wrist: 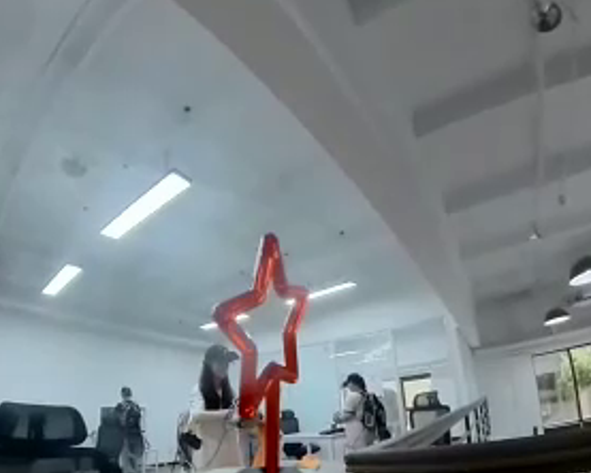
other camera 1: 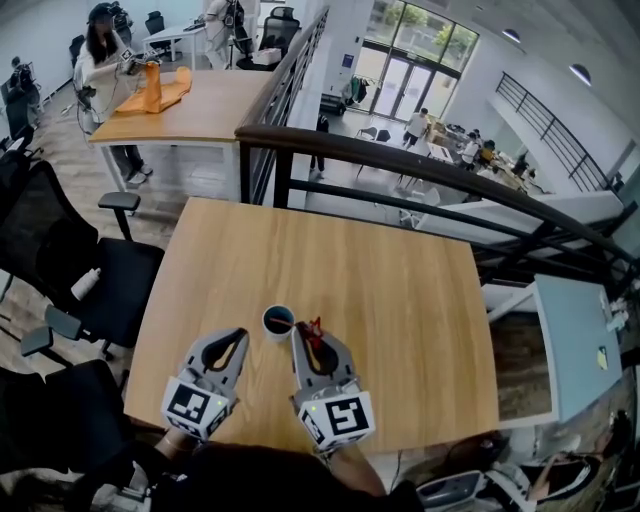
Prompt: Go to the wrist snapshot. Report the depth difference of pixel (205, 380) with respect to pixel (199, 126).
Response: -1.19 metres

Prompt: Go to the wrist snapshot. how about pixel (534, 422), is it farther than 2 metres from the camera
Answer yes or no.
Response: Yes

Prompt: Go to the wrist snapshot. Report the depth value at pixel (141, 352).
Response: 6.26 metres

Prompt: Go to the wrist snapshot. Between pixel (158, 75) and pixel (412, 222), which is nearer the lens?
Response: Pixel (412, 222)

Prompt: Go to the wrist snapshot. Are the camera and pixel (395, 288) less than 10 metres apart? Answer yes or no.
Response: Yes

